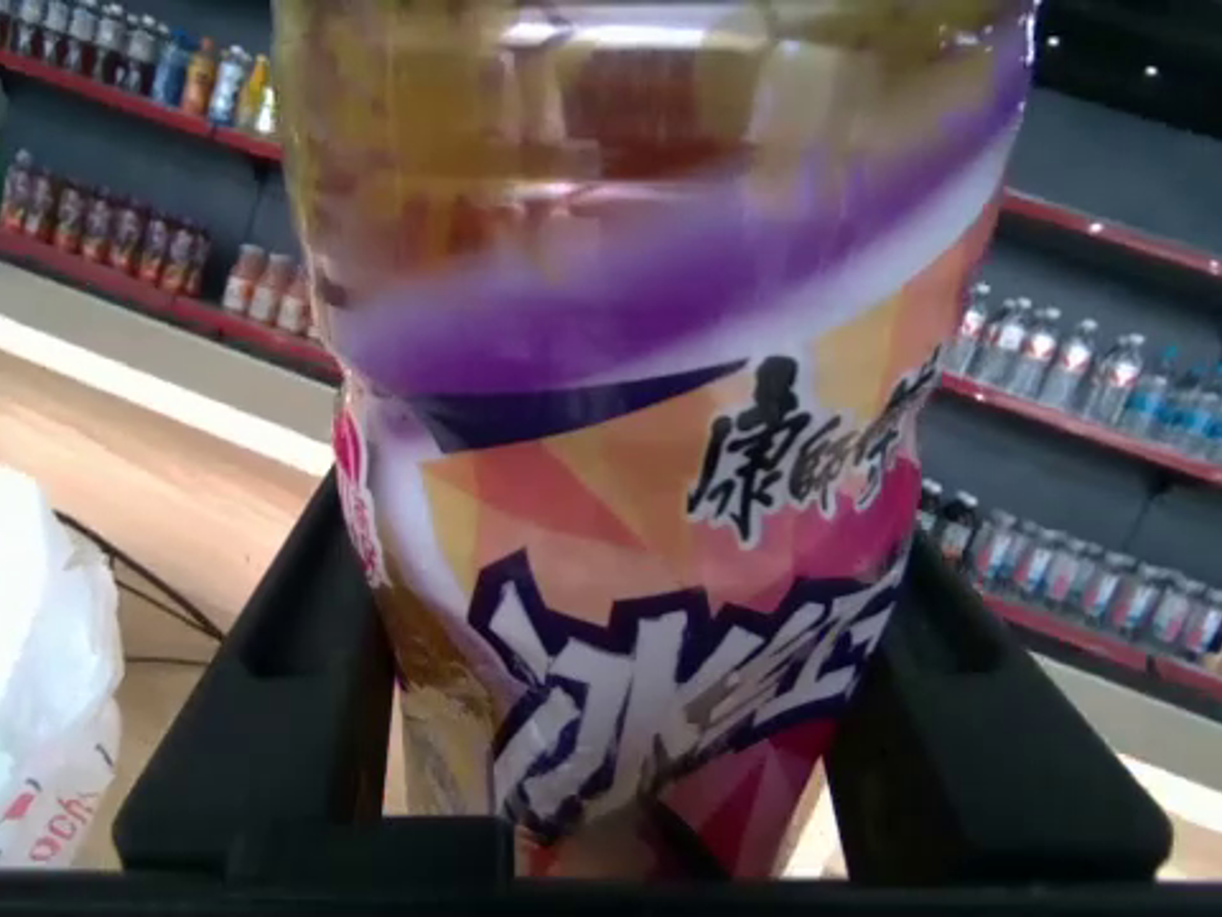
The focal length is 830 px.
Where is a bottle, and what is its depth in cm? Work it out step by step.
Position in the image: (1039, 342)
Endpoints: (1020, 396), (1053, 308)
Span in the image = √((1053 − 1020)² + (396 − 308)²) = 94 px
Real span ≈ 18.2 cm
Distance from the camera = focal length × real span / span in the image = 830 × 18.2 / 94 = 160.7 cm
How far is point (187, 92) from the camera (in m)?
1.676
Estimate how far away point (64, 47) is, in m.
1.644
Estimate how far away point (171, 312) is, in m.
1.869
